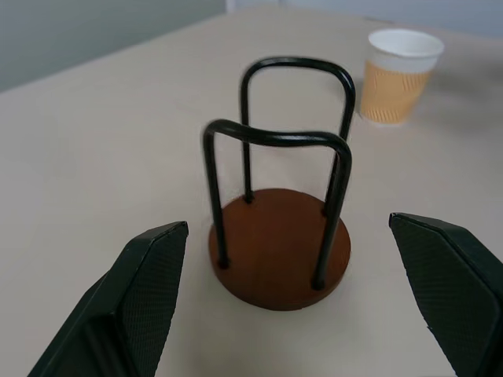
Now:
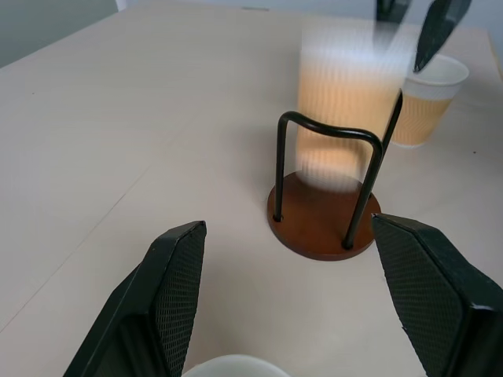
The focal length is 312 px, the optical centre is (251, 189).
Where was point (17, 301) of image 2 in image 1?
hidden
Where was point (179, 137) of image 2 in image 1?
[285, 157]
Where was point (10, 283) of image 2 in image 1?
[76, 290]
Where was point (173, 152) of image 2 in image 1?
[276, 174]
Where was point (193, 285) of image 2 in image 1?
on the gripper
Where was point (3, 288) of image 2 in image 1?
[68, 294]
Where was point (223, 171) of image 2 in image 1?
hidden
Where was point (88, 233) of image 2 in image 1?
hidden
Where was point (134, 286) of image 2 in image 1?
on the gripper
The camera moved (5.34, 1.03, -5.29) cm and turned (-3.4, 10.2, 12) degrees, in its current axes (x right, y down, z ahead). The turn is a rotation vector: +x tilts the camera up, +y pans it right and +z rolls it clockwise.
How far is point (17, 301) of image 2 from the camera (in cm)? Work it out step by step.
Same point in image 1: hidden, so can't triangulate
Estimated depth ≈ 24.0 cm
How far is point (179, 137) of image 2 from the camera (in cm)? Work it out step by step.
Same point in image 1: (285, 157)
Lens distortion: small
Corrected for the turn = (285, 157) rotated by (3.4, -10.2, -12) degrees = (220, 138)
Parallax in x = 220 - 179 = 41 px
Pixels from centre = 220 - 251 = -31 px
Depth = (focal length × move right - pixels from centre × move ahead) / parallax = (312 × 5.34 - (-31) × (-5.29)) / 41 = (1666.08 - 163.99) / 41 = 1502.09 / 41 = 36.6 cm
